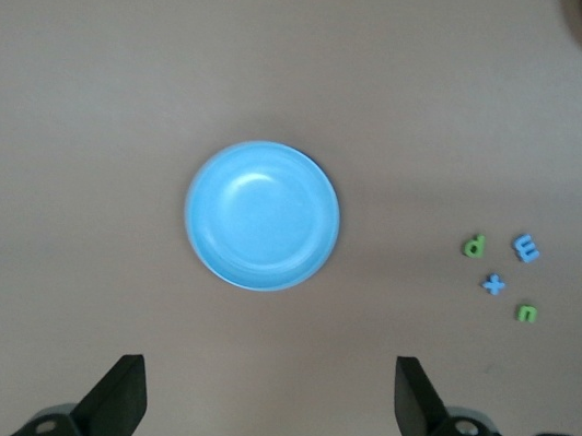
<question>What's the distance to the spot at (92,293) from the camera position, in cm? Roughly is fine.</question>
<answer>60 cm</answer>
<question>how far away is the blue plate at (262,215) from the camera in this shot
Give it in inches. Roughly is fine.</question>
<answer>23 in</answer>
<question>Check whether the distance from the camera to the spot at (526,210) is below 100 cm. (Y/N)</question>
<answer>Y</answer>
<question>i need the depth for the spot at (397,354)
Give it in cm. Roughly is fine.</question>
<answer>62 cm</answer>
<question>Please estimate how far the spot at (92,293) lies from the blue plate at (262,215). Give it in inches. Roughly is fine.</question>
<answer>11 in</answer>
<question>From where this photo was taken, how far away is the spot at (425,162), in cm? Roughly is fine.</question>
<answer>57 cm</answer>
